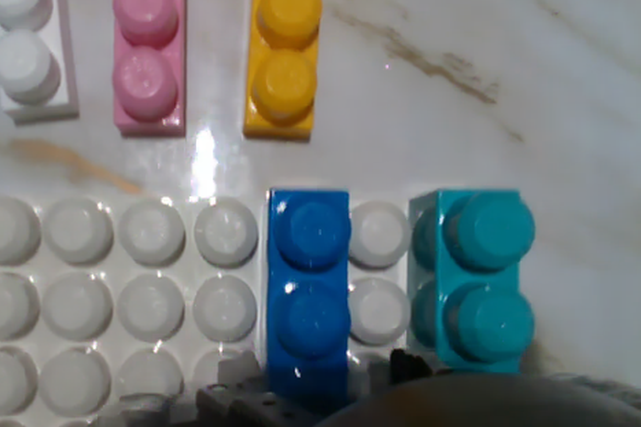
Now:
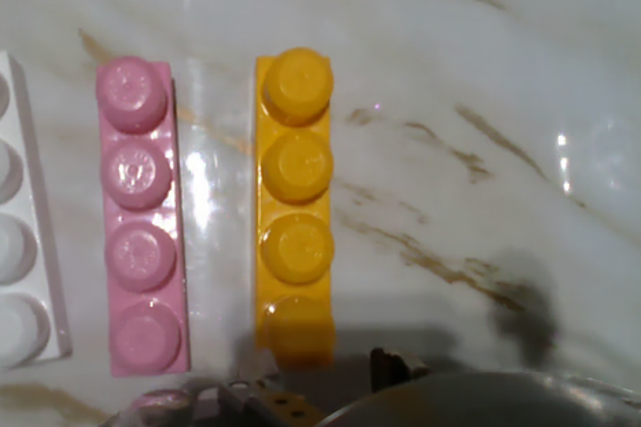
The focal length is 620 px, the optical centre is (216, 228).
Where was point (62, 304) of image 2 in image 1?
[72, 67]
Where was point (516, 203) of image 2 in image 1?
[494, 7]
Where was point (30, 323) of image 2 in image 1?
[45, 61]
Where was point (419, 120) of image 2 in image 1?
out of view
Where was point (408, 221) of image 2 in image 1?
[393, 17]
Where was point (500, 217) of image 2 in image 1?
[478, 19]
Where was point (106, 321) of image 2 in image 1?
[112, 90]
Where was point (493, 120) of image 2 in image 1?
out of view
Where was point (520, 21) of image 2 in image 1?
out of view
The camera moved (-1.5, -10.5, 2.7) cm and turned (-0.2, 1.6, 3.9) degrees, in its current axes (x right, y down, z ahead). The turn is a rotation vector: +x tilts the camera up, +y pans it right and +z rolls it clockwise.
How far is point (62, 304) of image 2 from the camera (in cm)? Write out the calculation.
Same point in image 1: (72, 67)
Lens distortion: small
With the camera's turn undone = (72, 67) rotated by (0.2, -1.6, -3.9) degrees = (43, 74)
Disparity in y = 74 − 304 = -230 px
Pixels from centre = 74 − 228 = -154 px
Depth = (focal length × move down − pixels from centre × move ahead) / disparity = (620 × (-10.5) − (-154) × 2.7) / (-230) = (-6510 − (-415.8)) / (-230) = -6094.2 / (-230) = 26.5 cm
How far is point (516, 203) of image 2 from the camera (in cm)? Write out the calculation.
Same point in image 1: (494, 7)
Lens distortion: small
With the camera's turn undone = (494, 7) rotated by (0.2, -1.6, -3.9) degrees = (458, -10)
Disparity in y = -10 − 203 = -213 px
Pixels from centre = -10 − 228 = -238 px
Depth = (focal length × move down − pixels from centre × move ahead) / disparity = (620 × (-10.5) − (-238) × 2.7) / (-213) = (-6510 − (-642.6)) / (-213) = -5867.4 / (-213) = 27.5 cm
